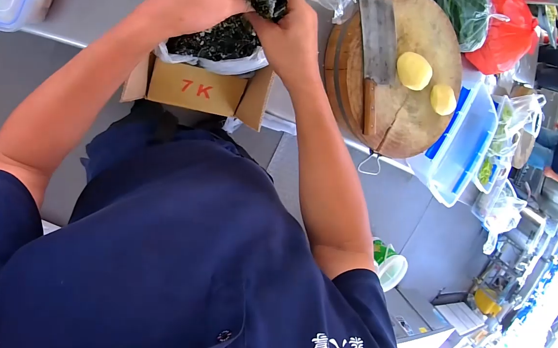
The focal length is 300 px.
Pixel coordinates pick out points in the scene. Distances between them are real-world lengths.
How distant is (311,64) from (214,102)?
0.262 meters

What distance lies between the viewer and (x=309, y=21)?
11.88 inches

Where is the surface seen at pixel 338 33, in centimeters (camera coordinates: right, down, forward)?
(14.9, -30.9, 62.1)

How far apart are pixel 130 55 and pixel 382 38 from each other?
0.539 meters

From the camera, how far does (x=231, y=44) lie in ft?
1.379

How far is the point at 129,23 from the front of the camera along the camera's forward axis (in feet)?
0.727

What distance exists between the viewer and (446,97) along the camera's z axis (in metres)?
0.652

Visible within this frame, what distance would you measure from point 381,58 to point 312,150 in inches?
14.71

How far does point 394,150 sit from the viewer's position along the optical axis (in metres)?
0.719

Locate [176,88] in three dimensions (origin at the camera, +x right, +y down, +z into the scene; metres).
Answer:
(-0.177, -0.149, 0.487)

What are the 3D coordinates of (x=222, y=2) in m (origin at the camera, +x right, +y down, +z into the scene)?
(-0.046, -0.158, 0.241)

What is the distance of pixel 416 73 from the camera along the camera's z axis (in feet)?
1.931

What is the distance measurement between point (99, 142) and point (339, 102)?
51.9cm

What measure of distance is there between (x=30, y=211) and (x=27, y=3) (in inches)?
14.64

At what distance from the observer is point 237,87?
52.0cm

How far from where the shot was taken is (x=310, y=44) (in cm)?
31.0

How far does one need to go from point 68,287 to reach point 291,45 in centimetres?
30.9

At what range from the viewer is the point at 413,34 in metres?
0.619
